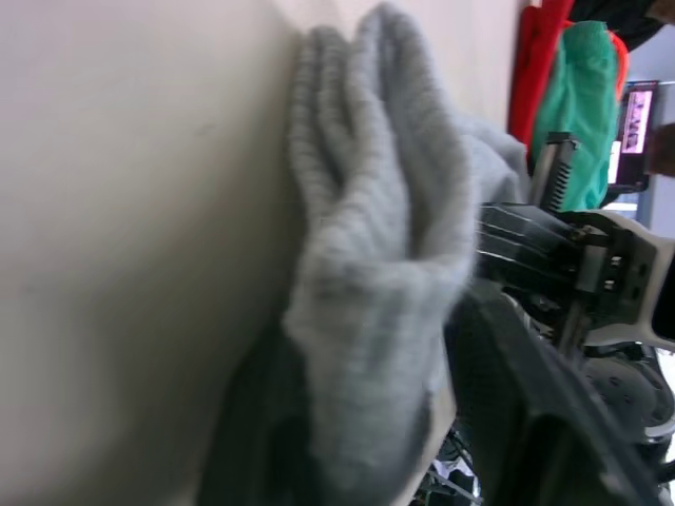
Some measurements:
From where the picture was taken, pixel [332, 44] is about 8.1 cm away.
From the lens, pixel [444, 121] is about 7.1 cm away.
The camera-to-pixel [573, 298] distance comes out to 15.8 cm.
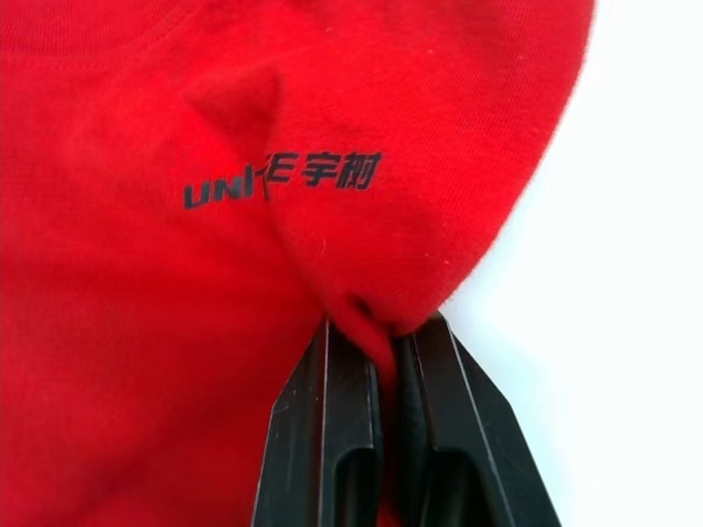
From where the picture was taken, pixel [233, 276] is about 9.4 cm away.
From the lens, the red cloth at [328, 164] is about 7.7 cm away.
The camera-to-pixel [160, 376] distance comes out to 9.6 cm.
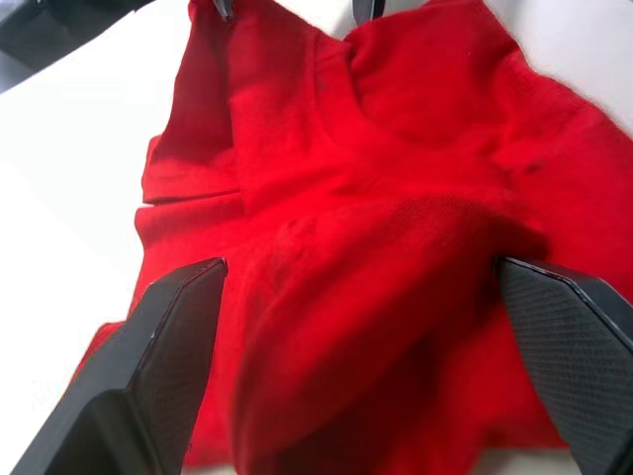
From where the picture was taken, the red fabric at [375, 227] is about 9.2 cm away.
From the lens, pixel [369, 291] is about 8.8 cm away.
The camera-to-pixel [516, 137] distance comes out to 15.0 cm.
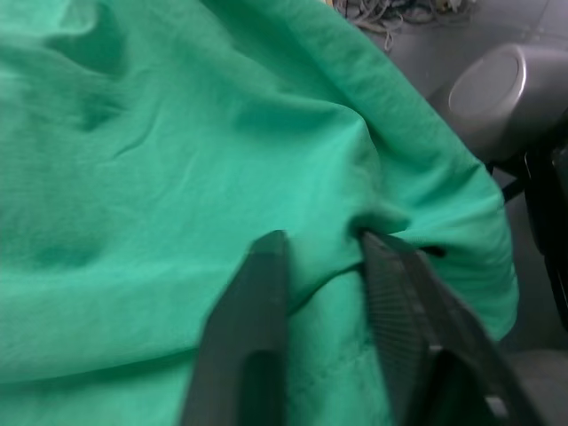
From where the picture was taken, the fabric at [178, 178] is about 11.3 cm away.
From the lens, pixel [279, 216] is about 10.8 cm away.
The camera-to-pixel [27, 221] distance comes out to 9.9 cm.
